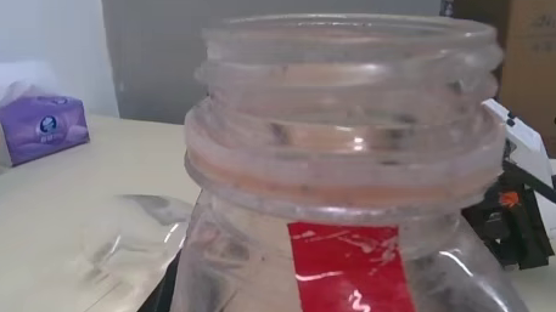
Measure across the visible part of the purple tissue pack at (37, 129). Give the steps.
True span ≈ 8.2 cm
Opposite edges: (27, 97), (46, 155)
Apparent span = sqrt((46 - 27)^2 + (155 - 97)^2) = 61 px
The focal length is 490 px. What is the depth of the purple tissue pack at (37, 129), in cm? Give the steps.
Distance from the camera = focal length * true span / apparent span = 490 * 8.2 / 61 = 65.9 cm
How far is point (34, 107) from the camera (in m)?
0.647
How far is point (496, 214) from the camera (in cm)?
29.1
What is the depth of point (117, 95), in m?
0.905
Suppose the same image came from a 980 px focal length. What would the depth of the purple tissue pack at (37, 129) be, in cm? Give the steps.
Distance from the camera = focal length * true span / apparent span = 980 * 8.2 / 61 = 131.7 cm
